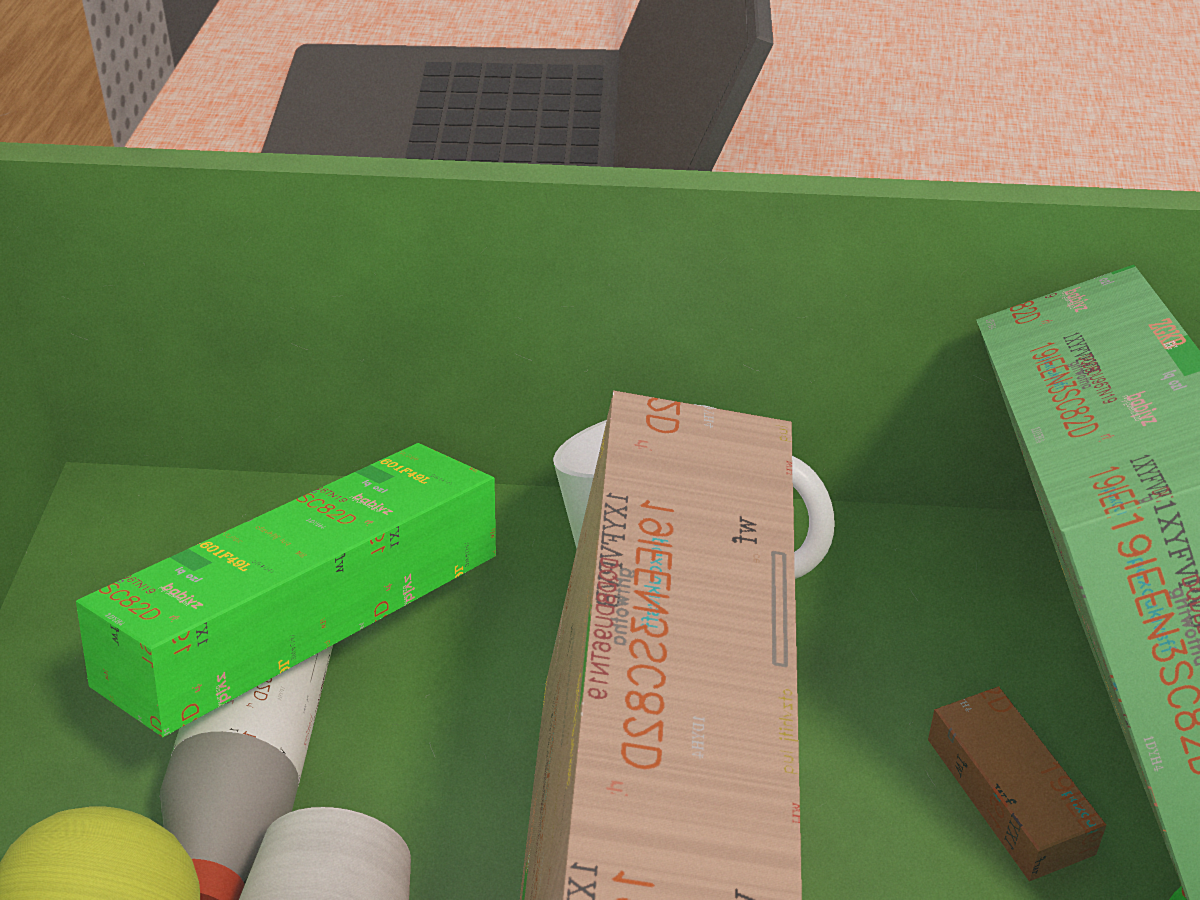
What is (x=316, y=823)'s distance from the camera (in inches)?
22.59

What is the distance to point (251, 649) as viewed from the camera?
0.609m

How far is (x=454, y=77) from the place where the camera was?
1048mm

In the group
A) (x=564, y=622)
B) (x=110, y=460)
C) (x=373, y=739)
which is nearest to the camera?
(x=564, y=622)

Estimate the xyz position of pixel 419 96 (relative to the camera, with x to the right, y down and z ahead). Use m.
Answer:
(-0.110, -0.215, 1.029)

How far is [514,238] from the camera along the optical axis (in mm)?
696

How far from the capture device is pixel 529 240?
2.284 feet

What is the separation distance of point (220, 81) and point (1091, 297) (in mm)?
616

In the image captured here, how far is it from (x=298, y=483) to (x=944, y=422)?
0.297 meters

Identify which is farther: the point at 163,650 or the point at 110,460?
the point at 110,460

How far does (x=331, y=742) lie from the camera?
678mm

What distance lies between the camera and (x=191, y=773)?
61.0 cm

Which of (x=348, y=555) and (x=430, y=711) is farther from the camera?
(x=430, y=711)

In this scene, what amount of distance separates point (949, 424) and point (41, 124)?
0.821 metres

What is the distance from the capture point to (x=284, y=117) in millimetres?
1012

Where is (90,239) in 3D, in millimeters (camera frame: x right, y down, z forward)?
(-214, -88, 711)

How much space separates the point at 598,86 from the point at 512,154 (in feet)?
0.301

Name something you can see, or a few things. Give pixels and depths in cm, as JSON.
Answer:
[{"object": "box", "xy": [284, 586], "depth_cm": 61.2}]
